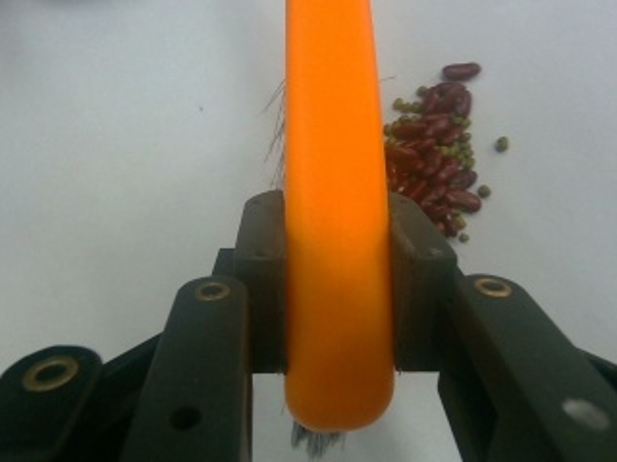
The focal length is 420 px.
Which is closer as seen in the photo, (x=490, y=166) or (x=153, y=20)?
(x=490, y=166)

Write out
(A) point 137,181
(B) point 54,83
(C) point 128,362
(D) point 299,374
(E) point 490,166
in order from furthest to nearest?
(B) point 54,83 → (A) point 137,181 → (E) point 490,166 → (D) point 299,374 → (C) point 128,362

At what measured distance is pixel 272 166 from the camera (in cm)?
19.9

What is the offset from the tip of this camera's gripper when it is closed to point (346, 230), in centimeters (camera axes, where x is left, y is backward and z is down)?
(-0.3, 2.3, -0.9)

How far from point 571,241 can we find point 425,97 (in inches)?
3.55

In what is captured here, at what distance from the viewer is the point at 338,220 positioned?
0.090 meters

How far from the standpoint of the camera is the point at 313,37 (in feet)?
0.321

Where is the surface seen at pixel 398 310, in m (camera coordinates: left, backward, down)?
(-0.018, -0.085, 0.016)

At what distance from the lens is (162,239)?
19.3 cm

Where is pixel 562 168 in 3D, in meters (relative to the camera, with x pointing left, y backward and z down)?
(-0.108, -0.182, -0.027)

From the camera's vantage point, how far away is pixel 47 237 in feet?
0.660

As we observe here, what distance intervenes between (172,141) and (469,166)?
0.144m

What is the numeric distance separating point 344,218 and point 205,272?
11.1cm

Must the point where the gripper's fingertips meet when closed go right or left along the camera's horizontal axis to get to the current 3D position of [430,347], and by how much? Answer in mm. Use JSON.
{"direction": "right", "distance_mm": 19}

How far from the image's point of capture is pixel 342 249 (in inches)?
3.50

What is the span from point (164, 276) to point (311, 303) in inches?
4.69

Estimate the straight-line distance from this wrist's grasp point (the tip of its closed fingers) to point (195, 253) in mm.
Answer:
95

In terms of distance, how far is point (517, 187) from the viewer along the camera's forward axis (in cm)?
18.1

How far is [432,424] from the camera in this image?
0.153m

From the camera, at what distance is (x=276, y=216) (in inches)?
3.83

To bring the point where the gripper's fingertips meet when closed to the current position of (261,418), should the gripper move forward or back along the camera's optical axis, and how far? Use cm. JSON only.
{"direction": "forward", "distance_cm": 4.8}

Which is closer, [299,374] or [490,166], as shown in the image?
[299,374]

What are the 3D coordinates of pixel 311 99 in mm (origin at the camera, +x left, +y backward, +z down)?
(-1, -95, -30)

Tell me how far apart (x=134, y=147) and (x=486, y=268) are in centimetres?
17.8

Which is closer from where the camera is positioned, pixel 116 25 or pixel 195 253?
pixel 195 253

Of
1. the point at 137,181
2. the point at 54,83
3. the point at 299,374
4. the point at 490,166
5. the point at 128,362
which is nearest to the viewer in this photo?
the point at 128,362

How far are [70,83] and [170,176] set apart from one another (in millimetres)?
95
